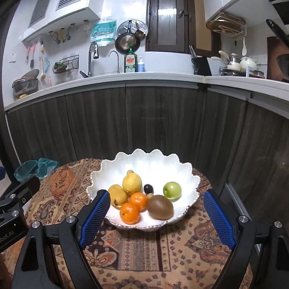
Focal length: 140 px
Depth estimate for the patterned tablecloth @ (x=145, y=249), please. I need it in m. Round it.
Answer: ~0.22m.
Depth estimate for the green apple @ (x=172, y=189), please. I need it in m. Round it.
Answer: ~0.32m.
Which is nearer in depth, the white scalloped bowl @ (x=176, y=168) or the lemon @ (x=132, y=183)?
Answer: The lemon.
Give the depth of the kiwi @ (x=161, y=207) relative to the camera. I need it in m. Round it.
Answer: ~0.27m.
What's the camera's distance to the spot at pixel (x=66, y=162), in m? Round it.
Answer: ~0.94m.
